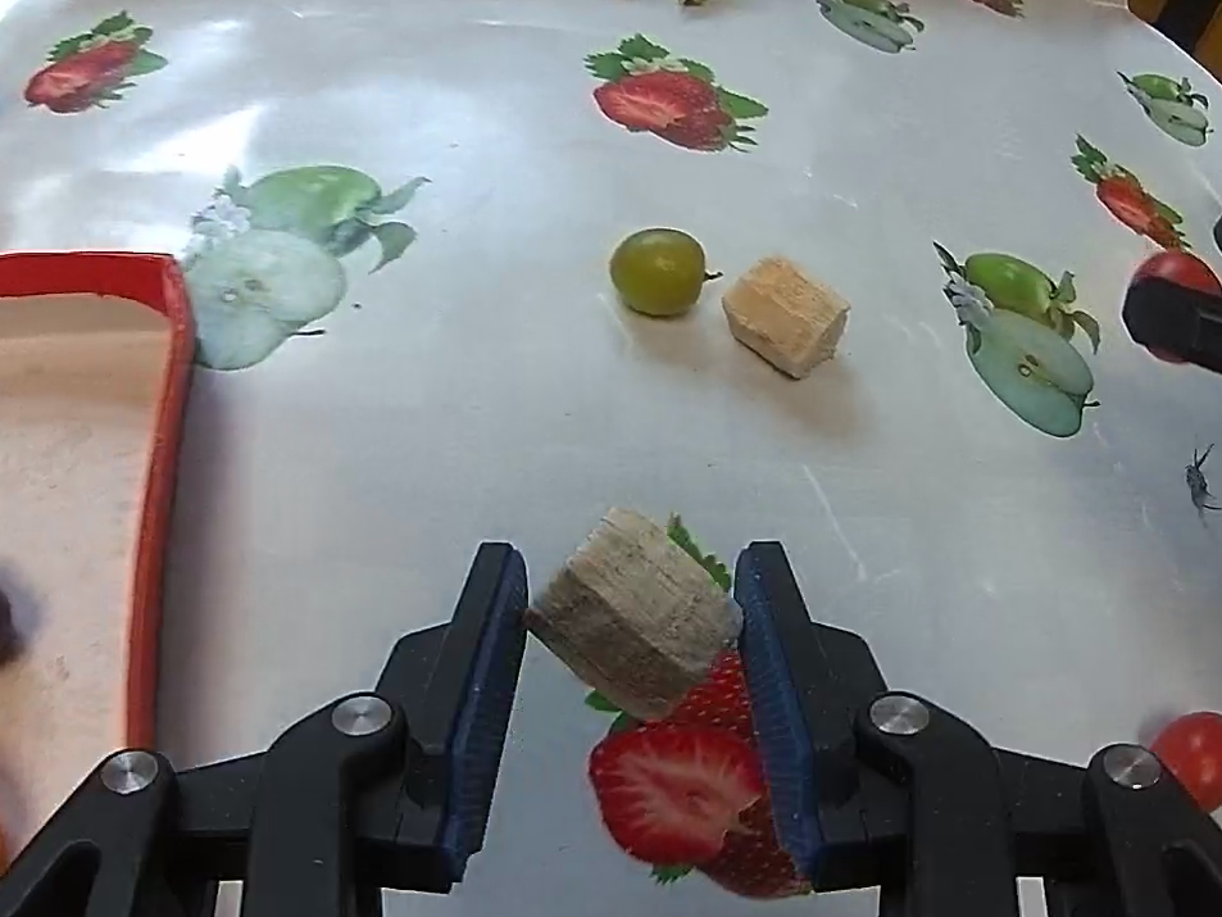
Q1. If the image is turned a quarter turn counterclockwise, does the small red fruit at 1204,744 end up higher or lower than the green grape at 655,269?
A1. higher

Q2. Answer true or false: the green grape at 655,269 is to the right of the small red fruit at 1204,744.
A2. false

